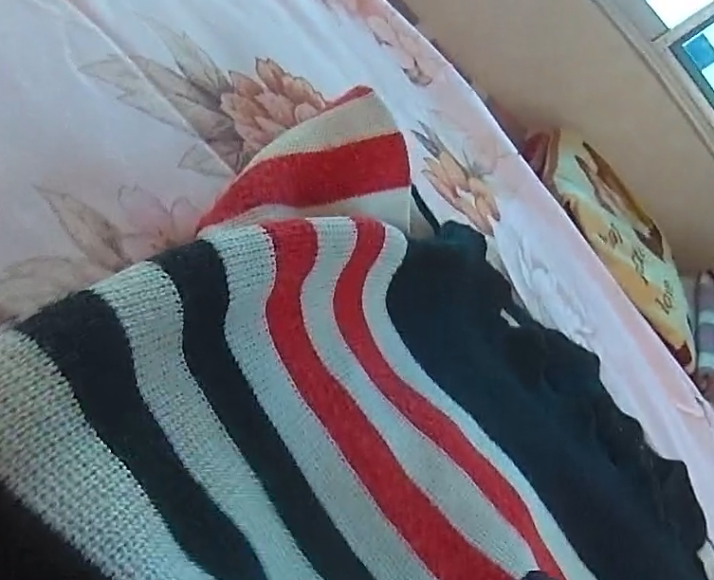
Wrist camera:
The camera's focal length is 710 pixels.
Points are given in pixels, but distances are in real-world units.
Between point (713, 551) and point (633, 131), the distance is one hundred sixty centimetres.
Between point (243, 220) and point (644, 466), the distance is twenty-five centimetres.
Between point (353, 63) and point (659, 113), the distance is one hundred sixty-one centimetres.
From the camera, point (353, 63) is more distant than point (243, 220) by eighteen centimetres.
